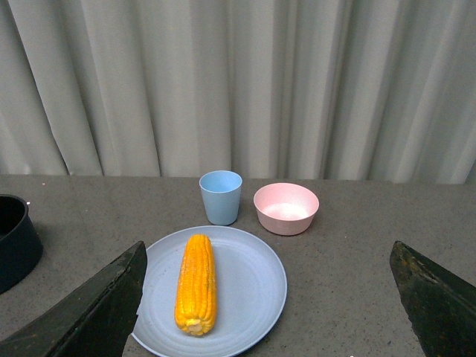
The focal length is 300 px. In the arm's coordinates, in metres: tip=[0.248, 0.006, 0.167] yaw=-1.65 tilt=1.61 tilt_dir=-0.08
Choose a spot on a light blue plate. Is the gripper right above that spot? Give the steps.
Light blue plate: pixel (251, 285)
Where the gripper would land: below the picture
Offset right in the picture: about 0.003 m
Offset up in the picture: about 0.230 m
Picture right, in the arm's axes = (cos(yaw), sin(yaw)) = (cos(-1.65), sin(-1.65)) = (-0.079, -0.997)
Picture up, in the arm's axes = (-sin(yaw), cos(yaw)) = (0.997, -0.079)
Move = offset right * picture right + offset up * picture up = 0.003 * (-0.079, -0.997) + 0.230 * (0.997, -0.079) = (0.229, -0.021) m
Goal = tip + move = (0.248, 0.006) + (0.229, -0.021) = (0.477, -0.015) m
Length of the move = sqrt(0.229^2 + (-0.021)^2) = 0.230 m
Lined up (within 0.02 m)? 0.230 >= 0.02, so no
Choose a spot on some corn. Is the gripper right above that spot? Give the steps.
Corn: pixel (195, 300)
Where the gripper would land: below the picture
Offset right in the picture: about -0.066 m
Offset up in the picture: about 0.169 m
Picture right, in the arm's axes = (cos(yaw), sin(yaw)) = (cos(-1.65), sin(-1.65)) = (-0.079, -0.997)
Picture up, in the arm's axes = (-sin(yaw), cos(yaw)) = (0.997, -0.079)
Move = offset right * picture right + offset up * picture up = -0.066 * (-0.079, -0.997) + 0.169 * (0.997, -0.079) = (0.174, 0.052) m
Goal = tip + move = (0.248, 0.006) + (0.174, 0.052) = (0.422, 0.058) m
Length of the move = sqrt(0.174^2 + 0.052^2) = 0.182 m
Lined up (within 0.02 m)? 0.182 >= 0.02, so no
